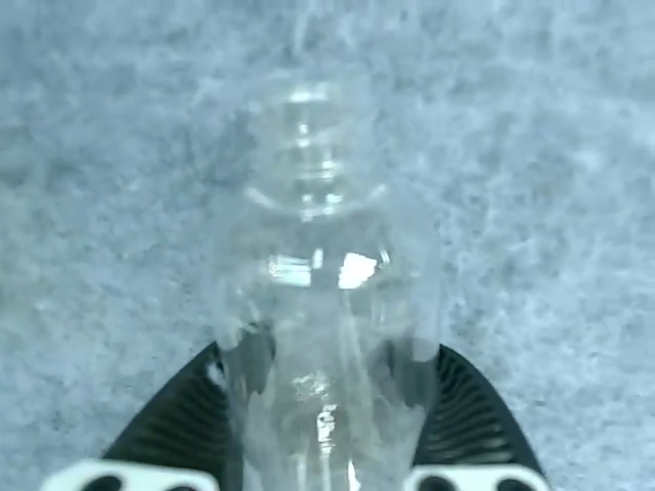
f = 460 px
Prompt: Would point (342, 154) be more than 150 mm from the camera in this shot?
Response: no

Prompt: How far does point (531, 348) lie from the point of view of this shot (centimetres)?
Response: 11.3 cm.

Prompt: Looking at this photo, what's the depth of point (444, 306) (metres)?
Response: It's about 0.106 m away.

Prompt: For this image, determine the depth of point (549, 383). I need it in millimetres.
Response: Its depth is about 118 mm.

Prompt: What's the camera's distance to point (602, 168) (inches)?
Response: It's 3.6 in away.

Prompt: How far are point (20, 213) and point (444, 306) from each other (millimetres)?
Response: Looks like 98 mm.

